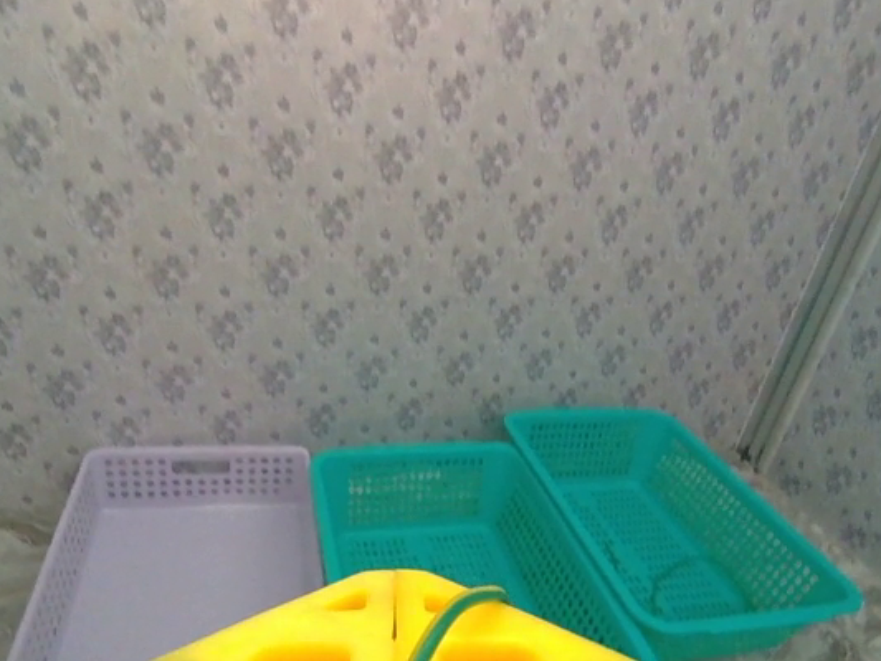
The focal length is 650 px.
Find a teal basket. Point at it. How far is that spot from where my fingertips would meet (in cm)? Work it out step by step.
Where the fingertips would meet: pixel (394, 608), depth ≈ 9.3 cm
Teal basket: pixel (704, 565), depth ≈ 78.5 cm
Ahead = object depth − fingertip depth = 78.5 − 9.3 = 69.2 cm
Right of the fingertips ≈ 38.9 cm
Down from the fingertips ≈ 21.1 cm
Distance = √(ahead² + right² + down²) = √(69.2² + 38.9² + 21.1²) = 82.1 cm
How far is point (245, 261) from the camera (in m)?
0.69
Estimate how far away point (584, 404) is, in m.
0.93
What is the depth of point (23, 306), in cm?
65.1
